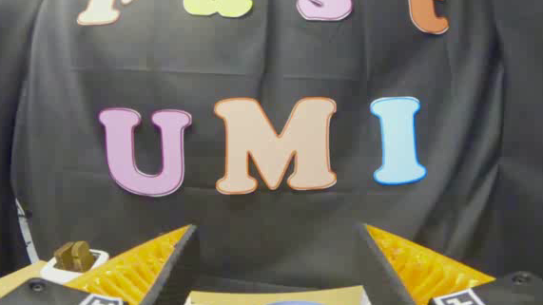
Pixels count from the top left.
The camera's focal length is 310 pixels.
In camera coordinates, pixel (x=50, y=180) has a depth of 91.8cm.
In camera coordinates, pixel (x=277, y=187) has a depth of 94.6cm.
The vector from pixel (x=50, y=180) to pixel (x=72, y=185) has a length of 10.7cm.
